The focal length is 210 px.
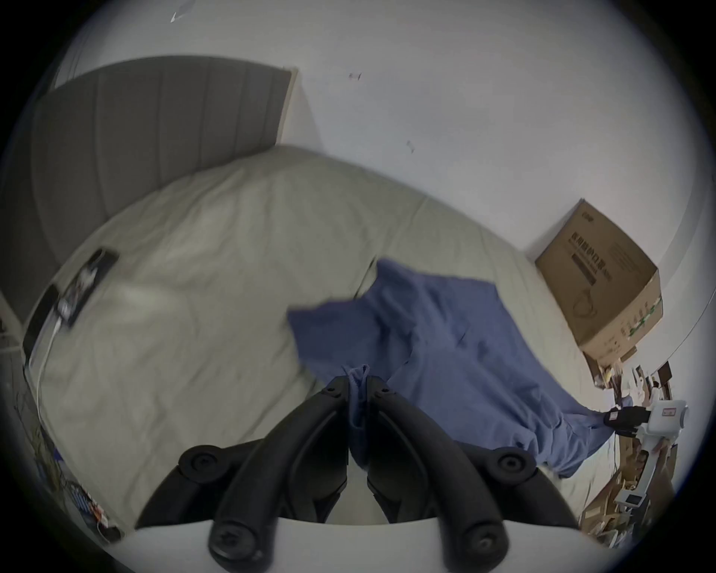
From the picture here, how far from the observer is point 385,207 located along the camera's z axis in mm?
566

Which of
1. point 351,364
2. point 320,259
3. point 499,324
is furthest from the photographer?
point 499,324

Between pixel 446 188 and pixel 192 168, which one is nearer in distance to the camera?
pixel 192 168

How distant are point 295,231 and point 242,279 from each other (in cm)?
14.3

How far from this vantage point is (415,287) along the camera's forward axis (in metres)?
0.338

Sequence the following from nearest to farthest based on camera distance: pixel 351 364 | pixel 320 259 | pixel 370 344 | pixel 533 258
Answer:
pixel 351 364 < pixel 370 344 < pixel 320 259 < pixel 533 258

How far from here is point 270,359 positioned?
0.666 feet

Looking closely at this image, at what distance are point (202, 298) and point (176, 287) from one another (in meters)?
0.046

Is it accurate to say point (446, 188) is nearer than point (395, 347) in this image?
No

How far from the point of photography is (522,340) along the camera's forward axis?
37.3cm

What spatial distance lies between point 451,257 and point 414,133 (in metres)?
0.598

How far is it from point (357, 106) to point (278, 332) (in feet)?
2.989

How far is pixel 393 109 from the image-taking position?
2.132ft

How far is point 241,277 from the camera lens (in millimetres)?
259

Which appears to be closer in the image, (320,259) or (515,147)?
(320,259)

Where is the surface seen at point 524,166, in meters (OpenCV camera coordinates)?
(0.749, -0.545, 0.655)

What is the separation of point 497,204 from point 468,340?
0.846 meters

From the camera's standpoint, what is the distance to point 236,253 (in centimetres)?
28.3

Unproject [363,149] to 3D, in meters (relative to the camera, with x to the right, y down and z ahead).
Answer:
(0.021, -0.597, 0.793)

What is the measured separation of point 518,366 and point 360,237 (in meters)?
0.408

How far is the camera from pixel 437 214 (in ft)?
2.269

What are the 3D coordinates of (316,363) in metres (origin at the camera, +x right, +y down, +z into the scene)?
(-0.045, 0.082, 0.216)

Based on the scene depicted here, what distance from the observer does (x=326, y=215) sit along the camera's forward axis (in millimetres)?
433
